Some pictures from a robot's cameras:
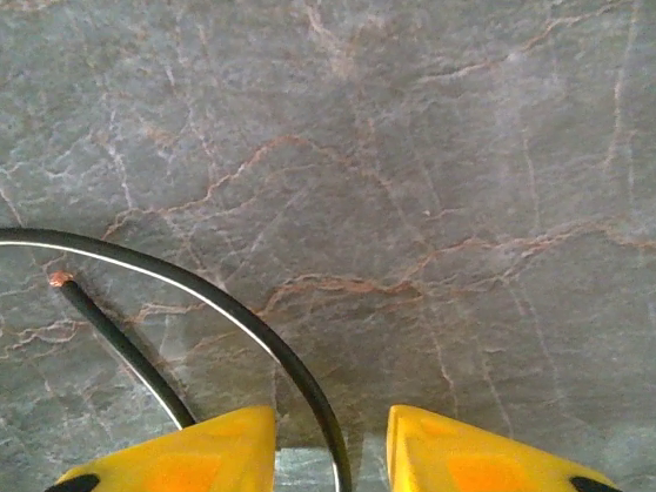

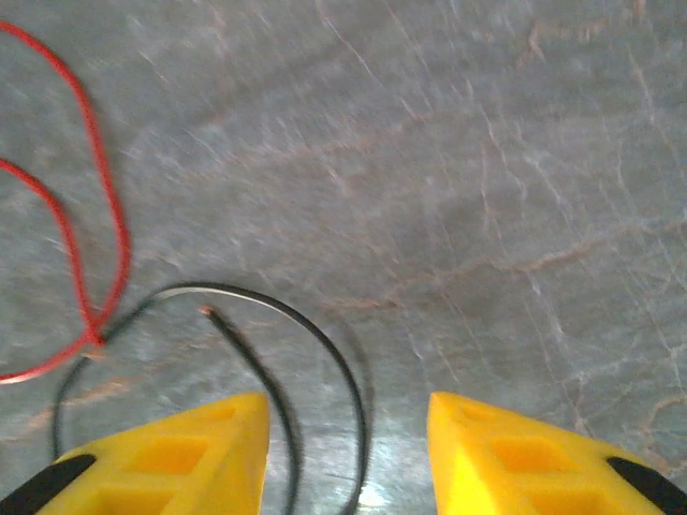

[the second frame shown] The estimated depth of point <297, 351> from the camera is 14.9 cm.
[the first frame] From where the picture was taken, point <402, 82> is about 7.7 cm away.
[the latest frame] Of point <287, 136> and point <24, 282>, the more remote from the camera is point <24, 282>.
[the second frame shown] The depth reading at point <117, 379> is 16.4 cm.
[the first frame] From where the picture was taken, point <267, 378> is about 9.2 cm away.
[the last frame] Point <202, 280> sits 15.5 cm from the camera.
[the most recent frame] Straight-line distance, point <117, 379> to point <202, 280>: 5.5 cm.
